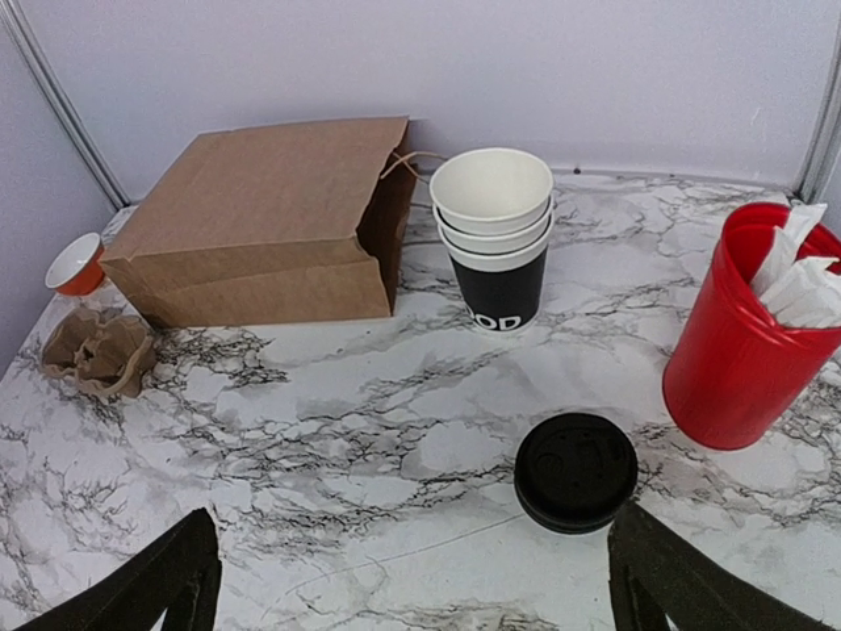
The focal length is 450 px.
Q: Keeping the small black paper cup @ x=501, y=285 where it is, which way must the red cylinder be moved to reach it, right or left?
A: left
Q: would sliding the round black lid to the right take it further from the gripper? (Y/N)
A: Y
Q: The red cylinder is staying where it is; to get the small black paper cup there, must it go farther from the camera or closer to it?
A: closer
Q: To put the small black paper cup at the round black lid, which way in the frame must it move? Answer with up or down.
A: down
Q: moving the gripper 13 inches forward: do the fingertips end up past the round black lid? (Y/N)
A: Y
